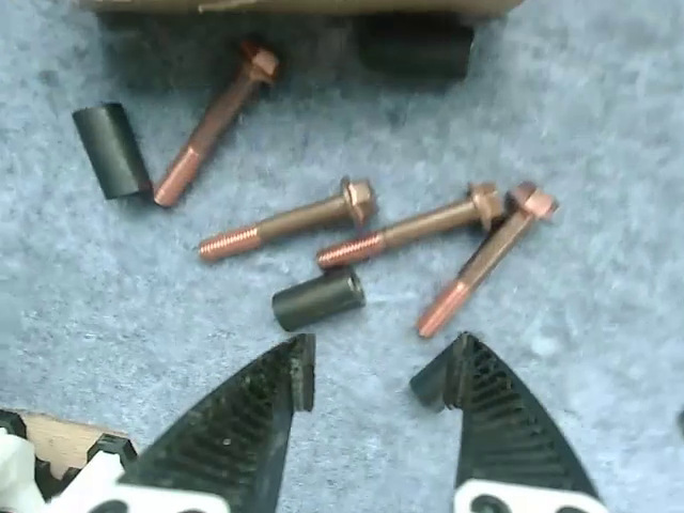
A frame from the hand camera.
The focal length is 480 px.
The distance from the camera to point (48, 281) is 8.2 in.
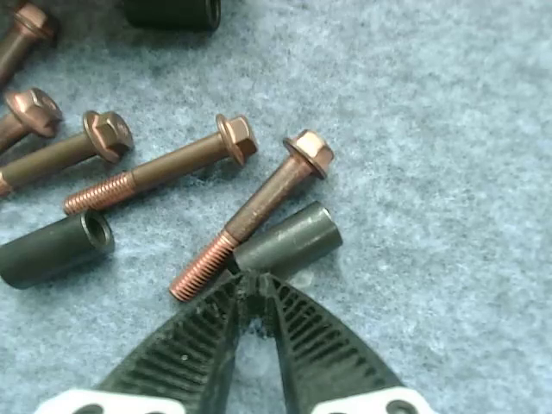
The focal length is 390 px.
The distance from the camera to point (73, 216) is 5.2 in.
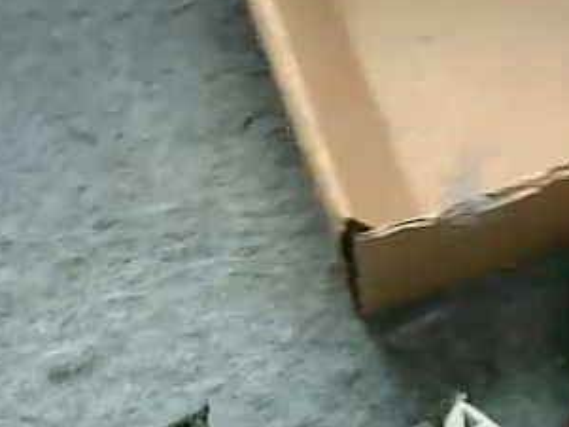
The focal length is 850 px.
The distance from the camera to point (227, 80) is 10.3 in.
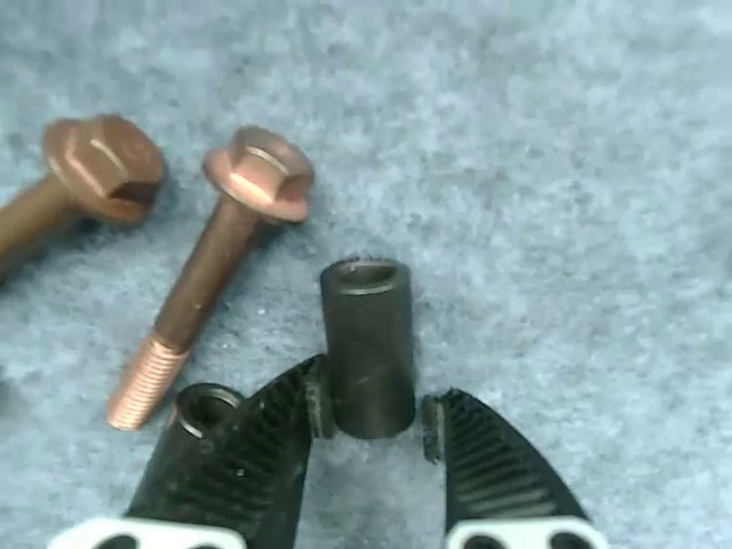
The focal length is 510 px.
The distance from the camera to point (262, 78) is 3.6 in.
